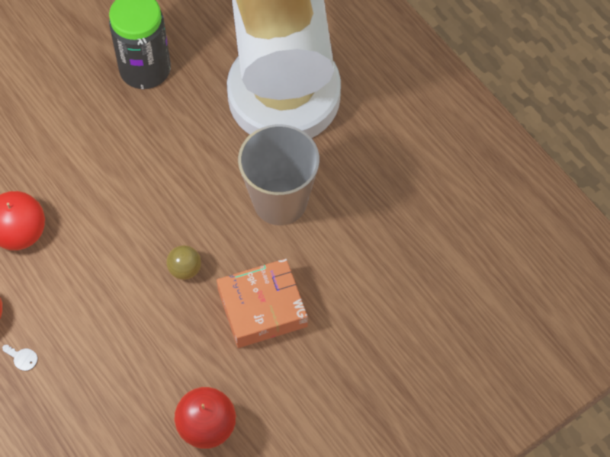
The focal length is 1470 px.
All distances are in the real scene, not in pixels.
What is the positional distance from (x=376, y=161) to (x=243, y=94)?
0.590 ft

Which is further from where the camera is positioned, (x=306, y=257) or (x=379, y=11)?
(x=379, y=11)

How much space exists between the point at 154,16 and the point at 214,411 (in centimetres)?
47.6

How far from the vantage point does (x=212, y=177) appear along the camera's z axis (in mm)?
1767

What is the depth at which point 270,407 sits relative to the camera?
1637 mm

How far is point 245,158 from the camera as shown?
1.680 metres

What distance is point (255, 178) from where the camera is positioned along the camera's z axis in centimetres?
173.1

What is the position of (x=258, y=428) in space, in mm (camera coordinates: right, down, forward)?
(-52, 222, 1626)

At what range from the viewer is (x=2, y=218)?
1.673 meters

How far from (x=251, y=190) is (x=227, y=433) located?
0.277 m

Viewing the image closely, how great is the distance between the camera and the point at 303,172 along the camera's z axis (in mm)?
1726

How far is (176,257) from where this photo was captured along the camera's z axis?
1677 millimetres

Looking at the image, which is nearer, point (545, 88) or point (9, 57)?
point (9, 57)

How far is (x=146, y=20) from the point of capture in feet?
5.635

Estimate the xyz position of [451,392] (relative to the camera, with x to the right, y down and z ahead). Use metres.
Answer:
(0.163, 0.184, 1.645)

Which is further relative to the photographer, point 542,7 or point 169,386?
point 542,7

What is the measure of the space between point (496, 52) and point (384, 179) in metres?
1.184
